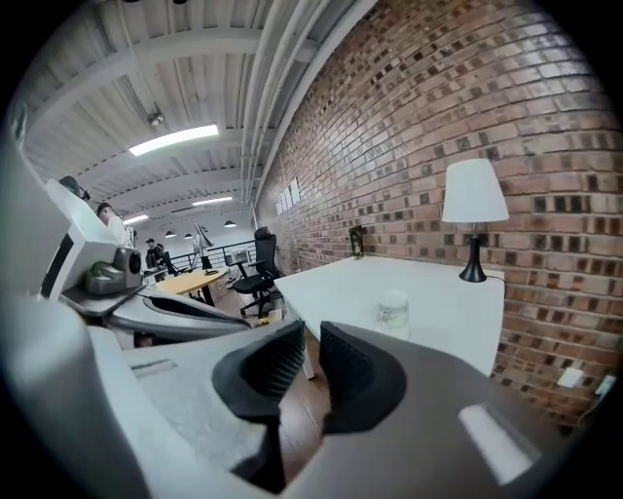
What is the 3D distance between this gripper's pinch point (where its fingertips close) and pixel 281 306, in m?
1.784

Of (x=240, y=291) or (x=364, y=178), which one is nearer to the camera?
(x=364, y=178)

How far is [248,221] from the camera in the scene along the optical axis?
498.7 centimetres

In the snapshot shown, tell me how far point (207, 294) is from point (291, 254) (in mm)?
1454

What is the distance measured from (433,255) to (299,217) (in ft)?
5.196

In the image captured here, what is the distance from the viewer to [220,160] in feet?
9.841

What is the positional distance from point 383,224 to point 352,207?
10.94 inches

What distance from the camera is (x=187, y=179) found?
3.041m

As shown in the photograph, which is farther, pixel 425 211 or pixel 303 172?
pixel 303 172

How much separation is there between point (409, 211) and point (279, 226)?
2.552 m

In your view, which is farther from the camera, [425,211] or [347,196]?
[347,196]

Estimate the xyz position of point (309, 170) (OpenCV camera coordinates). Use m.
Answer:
(-0.036, -0.806, 1.424)

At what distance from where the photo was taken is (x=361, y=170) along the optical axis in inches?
33.18

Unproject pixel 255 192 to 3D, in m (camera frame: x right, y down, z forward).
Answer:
(-1.951, -1.892, 4.688)

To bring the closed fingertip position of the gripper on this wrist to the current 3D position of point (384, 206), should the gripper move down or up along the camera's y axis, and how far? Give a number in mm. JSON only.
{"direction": "up", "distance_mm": 287}

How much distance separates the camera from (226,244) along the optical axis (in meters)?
4.739

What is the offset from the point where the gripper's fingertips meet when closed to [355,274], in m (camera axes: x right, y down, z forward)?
(0.206, 0.070, 0.551)

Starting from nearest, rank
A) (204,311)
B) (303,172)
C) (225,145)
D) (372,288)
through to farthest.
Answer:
(204,311) → (372,288) → (303,172) → (225,145)

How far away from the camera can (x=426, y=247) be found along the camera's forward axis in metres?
0.588

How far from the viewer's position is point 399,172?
62.9 centimetres

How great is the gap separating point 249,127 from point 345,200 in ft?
7.404

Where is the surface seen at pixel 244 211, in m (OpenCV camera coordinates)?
(-2.415, -1.276, 4.909)

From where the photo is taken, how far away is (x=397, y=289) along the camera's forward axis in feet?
1.433

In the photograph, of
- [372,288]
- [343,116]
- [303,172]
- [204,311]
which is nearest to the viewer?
[204,311]

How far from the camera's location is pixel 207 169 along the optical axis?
10.400 ft

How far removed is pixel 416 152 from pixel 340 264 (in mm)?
703

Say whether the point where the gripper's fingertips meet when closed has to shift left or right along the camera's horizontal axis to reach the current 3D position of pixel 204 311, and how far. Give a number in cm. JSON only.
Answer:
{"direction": "left", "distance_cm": 8.7}
